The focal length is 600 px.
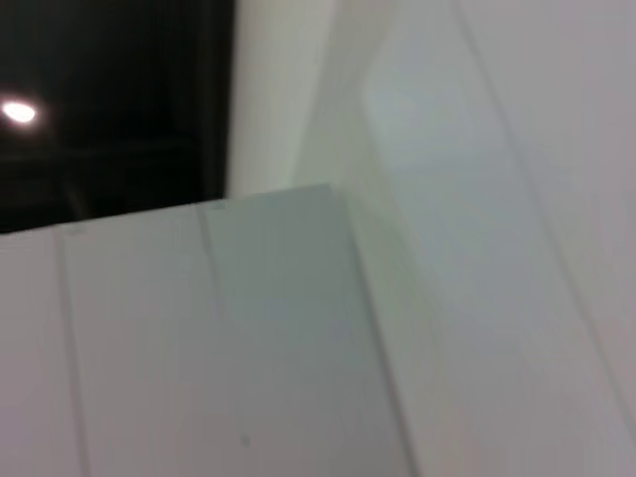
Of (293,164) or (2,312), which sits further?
(293,164)

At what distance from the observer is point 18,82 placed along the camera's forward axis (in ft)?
10.92

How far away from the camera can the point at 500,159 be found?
720 millimetres

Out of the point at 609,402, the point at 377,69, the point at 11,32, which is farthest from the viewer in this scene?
the point at 11,32

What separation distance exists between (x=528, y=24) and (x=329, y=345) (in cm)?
69.6

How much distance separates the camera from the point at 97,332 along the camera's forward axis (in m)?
1.10

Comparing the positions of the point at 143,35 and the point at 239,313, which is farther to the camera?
the point at 143,35

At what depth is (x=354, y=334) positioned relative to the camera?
1.17 m

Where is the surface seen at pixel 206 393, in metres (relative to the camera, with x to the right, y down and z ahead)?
(-0.211, 0.271, 1.074)

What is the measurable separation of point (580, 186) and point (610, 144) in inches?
2.20

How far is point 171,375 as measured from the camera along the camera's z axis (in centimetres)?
108.1

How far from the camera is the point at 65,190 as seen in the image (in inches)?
166.00

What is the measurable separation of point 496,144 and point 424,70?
20.4 centimetres

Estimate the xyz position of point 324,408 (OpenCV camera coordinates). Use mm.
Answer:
(-1, 304, 1090)

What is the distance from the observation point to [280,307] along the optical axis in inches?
46.22

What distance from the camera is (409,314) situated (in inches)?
39.95

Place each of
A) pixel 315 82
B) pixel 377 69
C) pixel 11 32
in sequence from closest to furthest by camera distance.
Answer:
1. pixel 377 69
2. pixel 315 82
3. pixel 11 32

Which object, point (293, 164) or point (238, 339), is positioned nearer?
point (238, 339)

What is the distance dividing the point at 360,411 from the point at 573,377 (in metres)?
0.52

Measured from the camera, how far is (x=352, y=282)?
1.22 m

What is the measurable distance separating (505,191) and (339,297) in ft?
1.79

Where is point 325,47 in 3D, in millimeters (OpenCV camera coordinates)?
(1, -402, 1251)

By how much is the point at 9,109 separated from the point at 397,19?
10.529 feet
